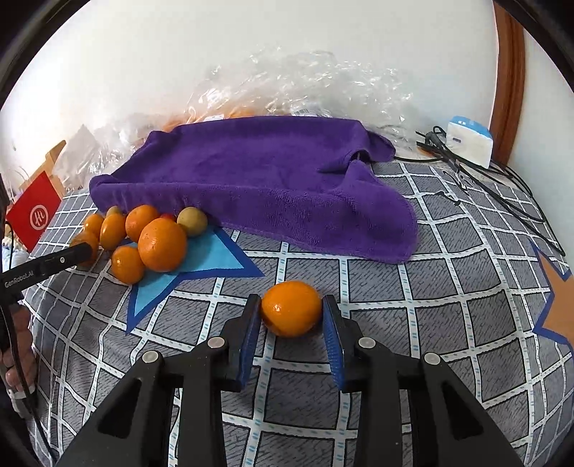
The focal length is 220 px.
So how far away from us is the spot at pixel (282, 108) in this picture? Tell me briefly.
Approximately 319 mm.
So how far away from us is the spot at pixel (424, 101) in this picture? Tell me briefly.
Approximately 338 mm.
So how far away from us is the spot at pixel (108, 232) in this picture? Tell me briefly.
Approximately 170 mm.
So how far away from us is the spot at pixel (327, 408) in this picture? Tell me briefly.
Approximately 88 mm.
